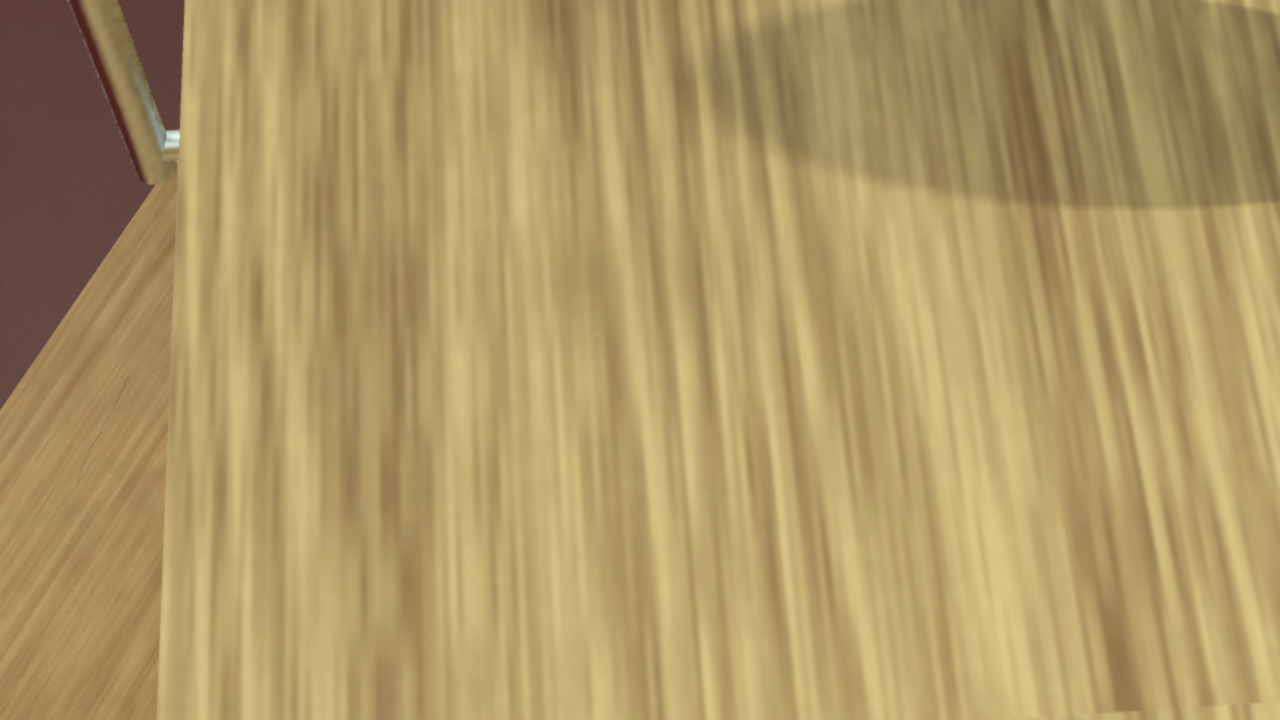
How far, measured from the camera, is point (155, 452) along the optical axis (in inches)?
21.71

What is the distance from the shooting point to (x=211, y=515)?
1.064 ft

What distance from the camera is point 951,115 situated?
0.356m

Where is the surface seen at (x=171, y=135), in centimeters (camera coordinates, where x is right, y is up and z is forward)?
(-11.9, 5.7, 55.6)

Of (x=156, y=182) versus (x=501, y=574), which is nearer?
(x=501, y=574)

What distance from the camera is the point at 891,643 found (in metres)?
0.314

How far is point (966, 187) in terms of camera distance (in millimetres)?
350

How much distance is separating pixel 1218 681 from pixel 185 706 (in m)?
0.147

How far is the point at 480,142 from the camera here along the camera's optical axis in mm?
354

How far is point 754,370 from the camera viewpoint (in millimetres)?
335

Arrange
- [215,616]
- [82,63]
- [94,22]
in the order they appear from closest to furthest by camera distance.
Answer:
[215,616]
[94,22]
[82,63]

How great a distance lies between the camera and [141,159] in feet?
1.819

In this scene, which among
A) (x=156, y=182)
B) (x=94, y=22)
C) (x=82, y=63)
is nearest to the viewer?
(x=94, y=22)

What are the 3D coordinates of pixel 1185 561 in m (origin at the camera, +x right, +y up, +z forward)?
(0.080, -0.030, 0.320)

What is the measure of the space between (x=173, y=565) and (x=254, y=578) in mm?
12

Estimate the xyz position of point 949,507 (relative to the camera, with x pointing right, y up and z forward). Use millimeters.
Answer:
(46, -22, 324)

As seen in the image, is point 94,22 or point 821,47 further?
point 94,22

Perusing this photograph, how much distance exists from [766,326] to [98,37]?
0.235 meters

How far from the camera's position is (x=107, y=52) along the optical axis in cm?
51.4

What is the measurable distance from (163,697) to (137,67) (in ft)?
0.822

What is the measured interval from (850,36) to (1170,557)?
0.337 ft

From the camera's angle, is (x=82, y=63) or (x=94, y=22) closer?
(x=94, y=22)

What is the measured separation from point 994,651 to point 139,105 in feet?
0.985
